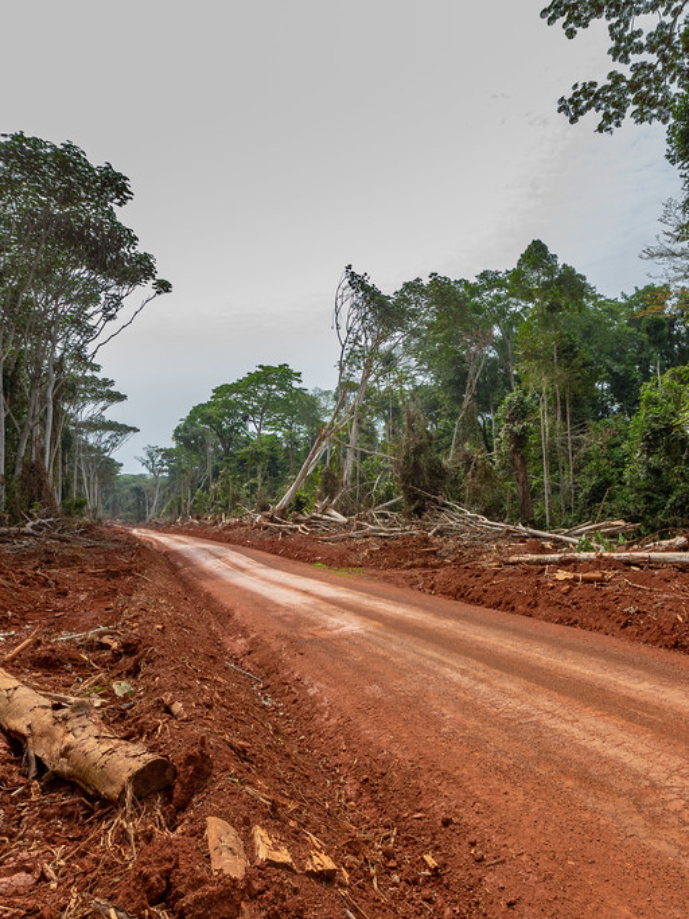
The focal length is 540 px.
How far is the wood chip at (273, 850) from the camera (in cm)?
212.9
